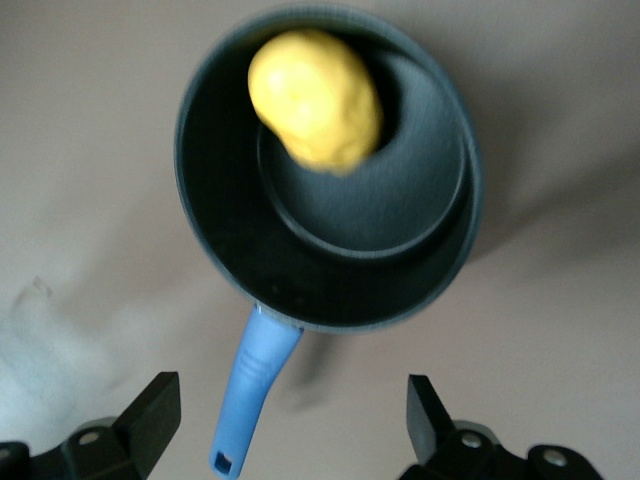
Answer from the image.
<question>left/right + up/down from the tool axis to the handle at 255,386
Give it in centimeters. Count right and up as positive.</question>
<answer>(-3.8, -6.2)</answer>
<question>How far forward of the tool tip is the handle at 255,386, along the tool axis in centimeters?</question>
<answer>11.8</answer>
